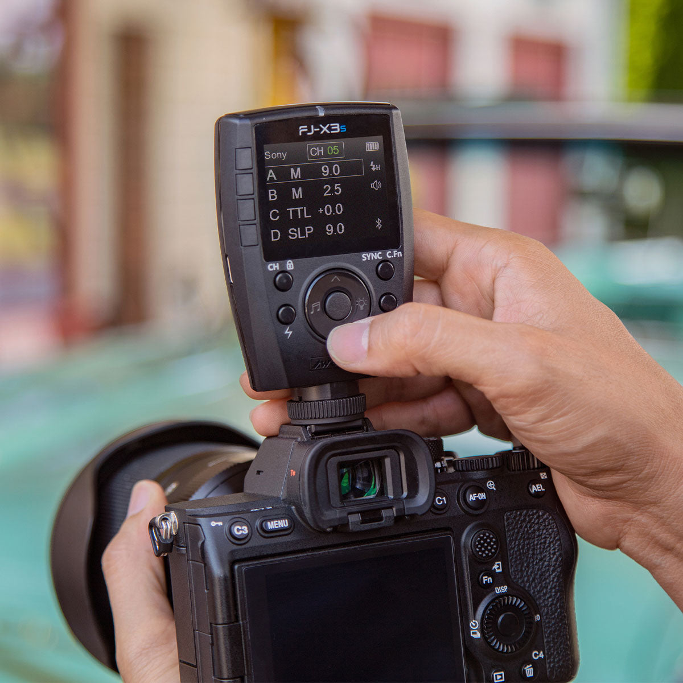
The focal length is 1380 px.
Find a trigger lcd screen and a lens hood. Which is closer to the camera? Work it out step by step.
Trigger lcd screen: pixel (327, 186), depth ~ 41.5 cm
Lens hood: pixel (109, 509), depth ~ 50.3 cm
Comparison: 41.5 < 50.3
Closer to the camera: trigger lcd screen
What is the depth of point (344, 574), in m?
0.406
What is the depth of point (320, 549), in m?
0.406
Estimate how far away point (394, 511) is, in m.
0.409
